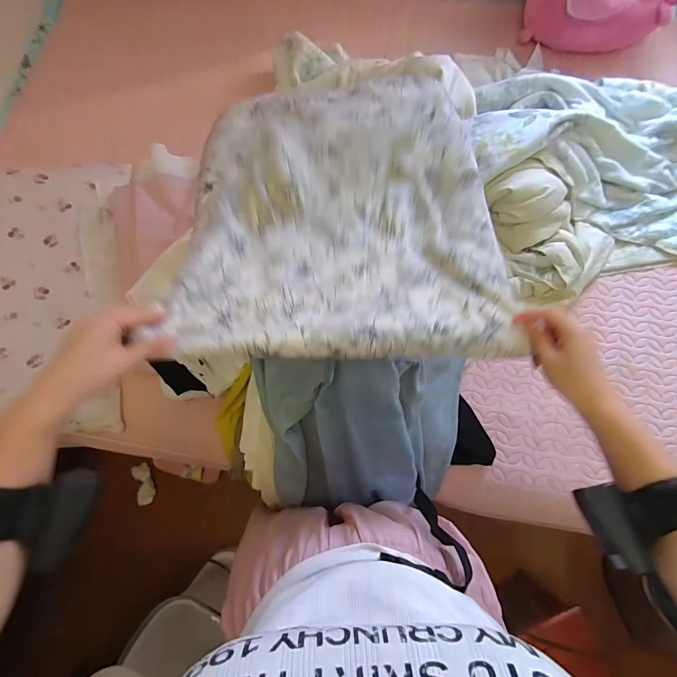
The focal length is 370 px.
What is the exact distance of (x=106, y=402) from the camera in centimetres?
83.9

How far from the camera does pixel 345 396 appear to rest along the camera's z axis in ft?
2.211

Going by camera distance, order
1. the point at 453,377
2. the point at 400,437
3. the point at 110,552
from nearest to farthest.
the point at 400,437 → the point at 453,377 → the point at 110,552

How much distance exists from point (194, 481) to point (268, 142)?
110.7cm

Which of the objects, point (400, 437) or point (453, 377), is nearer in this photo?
point (400, 437)

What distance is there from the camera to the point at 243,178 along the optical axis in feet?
1.804

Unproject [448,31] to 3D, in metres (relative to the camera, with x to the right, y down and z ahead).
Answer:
(0.322, -0.903, 1.072)

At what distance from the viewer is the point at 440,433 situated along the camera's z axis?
785 millimetres

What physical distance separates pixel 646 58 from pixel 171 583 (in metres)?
2.028

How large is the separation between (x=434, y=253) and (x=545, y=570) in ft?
3.435

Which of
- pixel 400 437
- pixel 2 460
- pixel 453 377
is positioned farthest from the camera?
pixel 453 377

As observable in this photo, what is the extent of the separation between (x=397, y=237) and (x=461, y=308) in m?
0.165

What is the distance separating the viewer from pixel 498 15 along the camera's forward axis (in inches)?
40.74

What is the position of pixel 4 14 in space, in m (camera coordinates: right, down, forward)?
(-0.863, -0.836, 0.945)

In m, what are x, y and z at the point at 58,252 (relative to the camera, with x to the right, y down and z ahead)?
(-0.675, -0.209, 0.882)

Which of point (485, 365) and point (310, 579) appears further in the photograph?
point (485, 365)

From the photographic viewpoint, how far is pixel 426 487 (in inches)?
31.17

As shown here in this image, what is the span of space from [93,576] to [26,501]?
117.1 cm

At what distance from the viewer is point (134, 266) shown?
0.805 m

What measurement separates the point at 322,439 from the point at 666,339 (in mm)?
836

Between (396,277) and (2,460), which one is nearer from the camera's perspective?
(2,460)

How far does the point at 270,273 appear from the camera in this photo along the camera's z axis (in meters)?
0.472

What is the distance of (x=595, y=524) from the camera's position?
32.1cm
